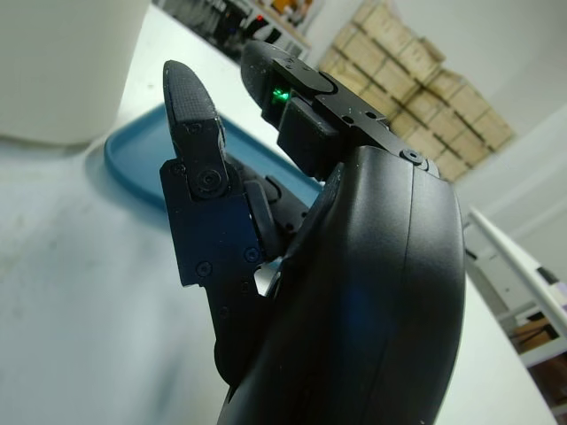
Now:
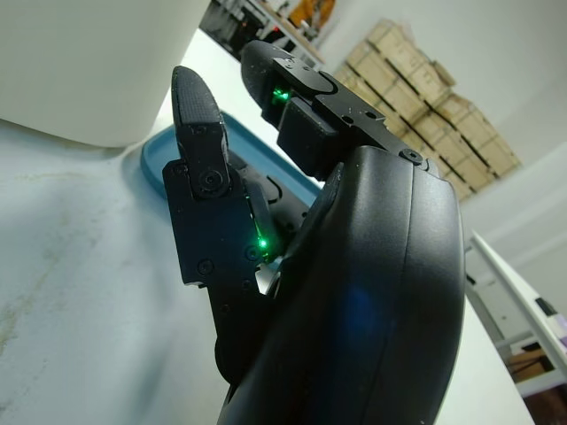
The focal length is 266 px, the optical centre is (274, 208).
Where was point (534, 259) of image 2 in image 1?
[534, 230]
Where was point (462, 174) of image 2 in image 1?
[458, 151]
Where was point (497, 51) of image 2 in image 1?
[485, 23]
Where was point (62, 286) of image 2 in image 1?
[18, 292]
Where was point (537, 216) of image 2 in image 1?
[534, 187]
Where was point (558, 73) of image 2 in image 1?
[547, 40]
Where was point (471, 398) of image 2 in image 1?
[474, 373]
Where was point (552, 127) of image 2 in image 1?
[545, 95]
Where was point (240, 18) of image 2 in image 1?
[222, 9]
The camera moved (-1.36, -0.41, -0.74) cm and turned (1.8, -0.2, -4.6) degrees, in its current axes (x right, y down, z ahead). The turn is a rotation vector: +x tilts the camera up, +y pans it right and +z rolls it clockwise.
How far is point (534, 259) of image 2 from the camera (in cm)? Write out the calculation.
In image 1: (534, 230)
Lens distortion: too large to triangulate
Depth by eye ≈ 339.1 cm
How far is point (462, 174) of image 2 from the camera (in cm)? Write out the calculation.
In image 1: (458, 151)
Lens distortion: small
Without the rotation = (458, 151) rotated by (-1.8, 0.2, 4.6) degrees = (462, 174)
Parallax in x = 462 - 462 = 0 px, too small to triangulate
Depth by eye ≈ 313.9 cm
